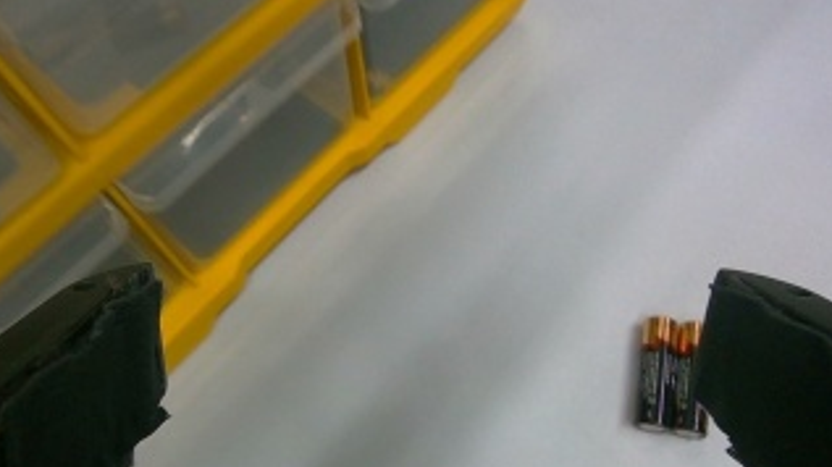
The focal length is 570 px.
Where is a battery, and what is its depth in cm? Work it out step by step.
Position in the image: (660, 329)
Endpoints: (654, 429), (657, 316)
Size in the image = sqrt((657 - 654)^2 + (429 - 316)^2) = 113 px
Real size ≈ 4.8 cm
Distance = focal length * real size / size in the image = 570 * 4.8 / 113 = 24.2 cm
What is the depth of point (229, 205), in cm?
25.0
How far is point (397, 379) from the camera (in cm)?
26.1
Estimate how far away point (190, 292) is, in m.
0.261
